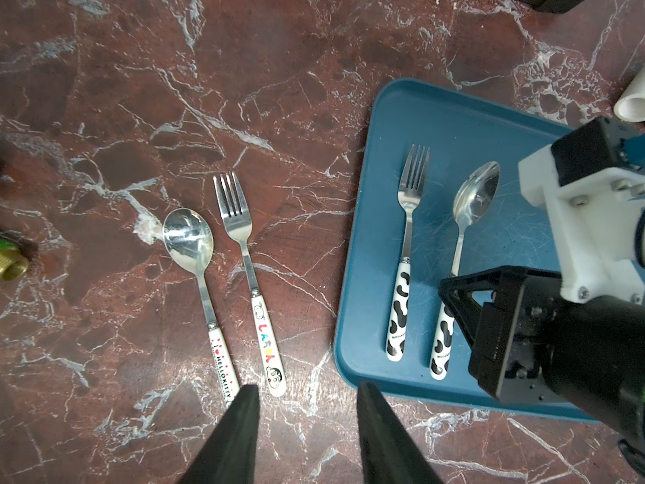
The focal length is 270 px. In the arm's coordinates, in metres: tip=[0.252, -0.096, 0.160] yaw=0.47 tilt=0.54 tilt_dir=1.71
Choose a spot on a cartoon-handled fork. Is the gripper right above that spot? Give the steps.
Cartoon-handled fork: at (240, 226)
Going straight down, the gripper lands at: (275, 309)
Gap right in the image ≈ -0.030 m
Gap up in the image ≈ 0.068 m
Image right, in the arm's axes = (cos(yaw), sin(yaw)) = (cos(0.47), sin(0.47)) = (0.892, 0.453)
Image up, in the arm's axes = (-sin(yaw), cos(yaw)) = (-0.453, 0.892)
Move = gap right · image right + gap up · image up = -0.030 · (0.892, 0.453) + 0.068 · (-0.453, 0.892) = (-0.058, 0.047) m
New position = tip + move = (0.252, -0.096) + (-0.058, 0.047) = (0.194, -0.049) m
Distance to move = √((-0.058)² + 0.047²) = 0.075 m
Lined up (within 0.02 m)? 0.075 ≥ 0.02, so no
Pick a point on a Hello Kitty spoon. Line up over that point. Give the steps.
Hello Kitty spoon: at (189, 243)
Going straight down, the gripper lands at: (275, 309)
Gap right in the image ≈ -0.068 m
Gap up in the image ≈ 0.054 m
Image right, in the arm's axes = (cos(yaw), sin(yaw)) = (cos(0.47), sin(0.47)) = (0.892, 0.453)
Image up, in the arm's axes = (-sin(yaw), cos(yaw)) = (-0.453, 0.892)
Move = gap right · image right + gap up · image up = -0.068 · (0.892, 0.453) + 0.054 · (-0.453, 0.892) = (-0.085, 0.017) m
New position = tip + move = (0.252, -0.096) + (-0.085, 0.017) = (0.167, -0.079) m
Distance to move = √((-0.085)² + 0.017²) = 0.087 m
Lined up before the move (within 0.02 m)? 0.087 ≥ 0.02, so no
